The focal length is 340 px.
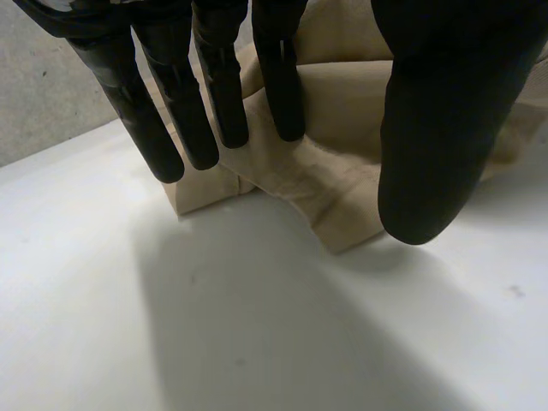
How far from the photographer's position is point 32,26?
1.569 ft

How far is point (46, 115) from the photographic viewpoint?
52.1 centimetres

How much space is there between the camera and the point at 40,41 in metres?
0.49

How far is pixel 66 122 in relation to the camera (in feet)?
1.76

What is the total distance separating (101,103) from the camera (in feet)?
1.80

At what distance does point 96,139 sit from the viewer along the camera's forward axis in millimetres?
504

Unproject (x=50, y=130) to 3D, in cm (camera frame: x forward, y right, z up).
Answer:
(53.0, -35.6, 12.4)

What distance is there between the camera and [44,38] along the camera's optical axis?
1.602 feet

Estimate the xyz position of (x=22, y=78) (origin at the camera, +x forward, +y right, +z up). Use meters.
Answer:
(0.493, -0.373, 0.193)

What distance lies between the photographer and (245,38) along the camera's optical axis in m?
0.61

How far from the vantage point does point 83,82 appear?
528 mm
